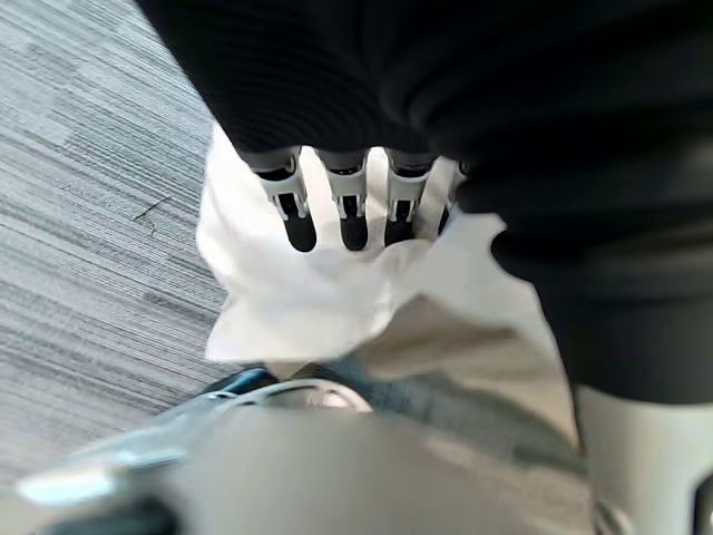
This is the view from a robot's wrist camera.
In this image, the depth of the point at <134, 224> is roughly 49.2 cm.
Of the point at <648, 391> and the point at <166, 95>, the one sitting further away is the point at <166, 95>.
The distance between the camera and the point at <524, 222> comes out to 6.2 cm.
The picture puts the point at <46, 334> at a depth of 44.9 cm.
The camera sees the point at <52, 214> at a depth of 46.3 cm.
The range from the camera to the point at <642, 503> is 6.9 cm.
